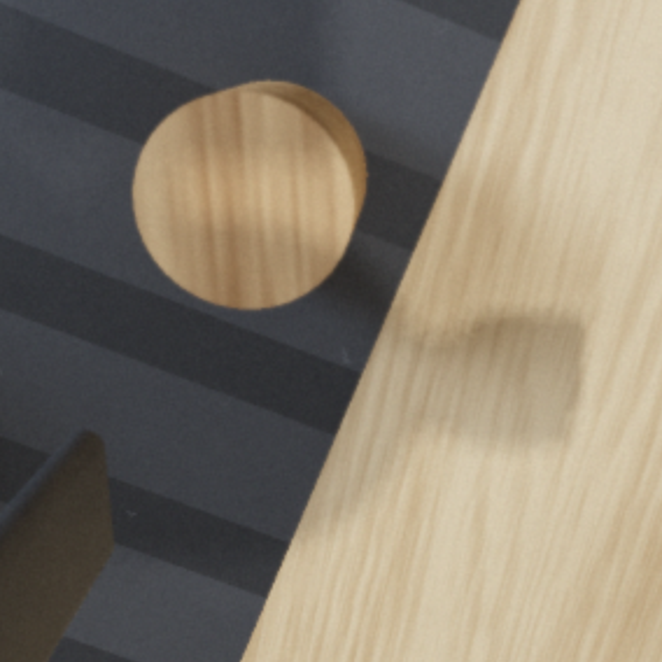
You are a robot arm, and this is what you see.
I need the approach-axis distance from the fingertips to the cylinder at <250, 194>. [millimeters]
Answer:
26 mm
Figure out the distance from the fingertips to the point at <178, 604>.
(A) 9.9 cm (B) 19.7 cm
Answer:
A
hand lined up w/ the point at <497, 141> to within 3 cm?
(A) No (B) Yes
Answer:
A
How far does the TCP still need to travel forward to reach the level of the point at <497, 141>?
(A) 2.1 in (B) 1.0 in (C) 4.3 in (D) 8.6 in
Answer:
A
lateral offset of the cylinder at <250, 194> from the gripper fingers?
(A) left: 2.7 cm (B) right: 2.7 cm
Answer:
A
